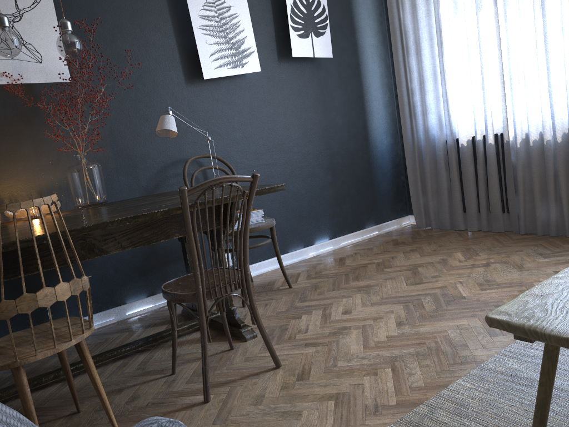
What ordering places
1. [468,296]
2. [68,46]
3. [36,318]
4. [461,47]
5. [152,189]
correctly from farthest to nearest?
[461,47] > [152,189] > [36,318] > [468,296] > [68,46]

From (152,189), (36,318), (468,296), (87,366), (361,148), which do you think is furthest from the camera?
(361,148)

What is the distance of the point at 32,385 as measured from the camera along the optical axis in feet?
6.97

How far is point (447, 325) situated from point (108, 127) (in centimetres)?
221

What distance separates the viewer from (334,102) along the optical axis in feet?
13.3

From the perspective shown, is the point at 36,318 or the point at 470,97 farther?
the point at 470,97

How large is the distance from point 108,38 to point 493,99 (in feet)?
8.76

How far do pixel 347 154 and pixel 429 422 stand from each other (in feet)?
9.52

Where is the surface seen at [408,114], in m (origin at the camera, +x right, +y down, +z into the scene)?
(1.05, -0.91, 4.19)

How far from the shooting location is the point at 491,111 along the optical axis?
3603mm

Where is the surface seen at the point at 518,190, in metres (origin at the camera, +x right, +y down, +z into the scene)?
(1.67, -0.22, 3.51)

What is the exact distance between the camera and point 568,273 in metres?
1.01

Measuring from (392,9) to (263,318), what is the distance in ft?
9.43

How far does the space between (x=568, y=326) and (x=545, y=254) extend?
251cm

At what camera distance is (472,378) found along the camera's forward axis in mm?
1703

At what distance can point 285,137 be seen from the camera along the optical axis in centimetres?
376

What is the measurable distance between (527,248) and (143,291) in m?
2.49

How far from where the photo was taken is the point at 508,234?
364 centimetres

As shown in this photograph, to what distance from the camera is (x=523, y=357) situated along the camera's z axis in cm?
180

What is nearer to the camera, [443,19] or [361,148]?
[443,19]

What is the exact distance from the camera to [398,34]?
410 cm

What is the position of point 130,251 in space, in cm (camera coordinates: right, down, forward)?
(-96, 19, 308)

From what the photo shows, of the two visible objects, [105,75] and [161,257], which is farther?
[161,257]
